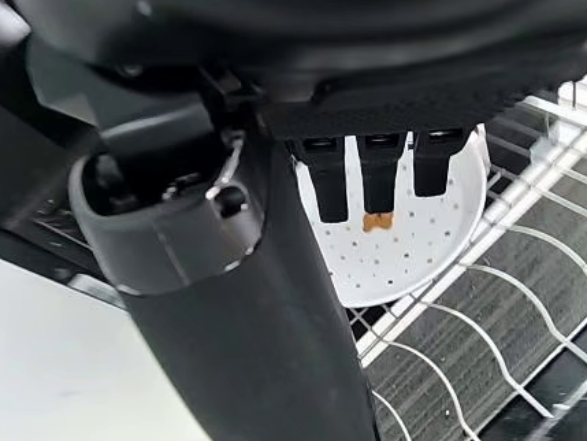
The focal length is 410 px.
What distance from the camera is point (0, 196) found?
0.269 metres

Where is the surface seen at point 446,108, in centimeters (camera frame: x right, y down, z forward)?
(2.4, -1.8, 6.4)

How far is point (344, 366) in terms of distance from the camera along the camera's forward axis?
77 mm

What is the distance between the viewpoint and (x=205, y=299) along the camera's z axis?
6.3 cm

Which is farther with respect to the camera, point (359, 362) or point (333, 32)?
point (359, 362)

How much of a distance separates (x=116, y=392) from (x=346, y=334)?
402mm

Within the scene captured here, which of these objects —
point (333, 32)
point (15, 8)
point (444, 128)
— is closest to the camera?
point (333, 32)

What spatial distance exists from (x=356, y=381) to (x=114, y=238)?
0.052 m

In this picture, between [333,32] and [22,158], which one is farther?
[22,158]

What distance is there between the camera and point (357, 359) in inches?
3.25

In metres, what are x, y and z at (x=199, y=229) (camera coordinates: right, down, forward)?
(-0.013, 0.001, 0.057)

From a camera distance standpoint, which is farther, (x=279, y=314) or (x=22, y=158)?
(x=22, y=158)

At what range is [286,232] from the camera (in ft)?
0.217

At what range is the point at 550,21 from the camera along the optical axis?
0.147 feet

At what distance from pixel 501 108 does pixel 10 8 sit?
25.3 cm

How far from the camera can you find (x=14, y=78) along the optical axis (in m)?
0.241

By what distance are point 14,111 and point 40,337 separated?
17.9 centimetres

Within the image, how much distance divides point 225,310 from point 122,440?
1.565 ft

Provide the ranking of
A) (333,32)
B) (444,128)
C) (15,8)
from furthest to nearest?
(15,8) > (444,128) > (333,32)

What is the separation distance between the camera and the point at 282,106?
65 millimetres

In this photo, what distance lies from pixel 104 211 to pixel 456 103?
54mm

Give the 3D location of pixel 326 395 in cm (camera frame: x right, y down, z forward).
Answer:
(0.6, 3.2, 7.5)

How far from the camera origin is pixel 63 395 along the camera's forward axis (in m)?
0.375
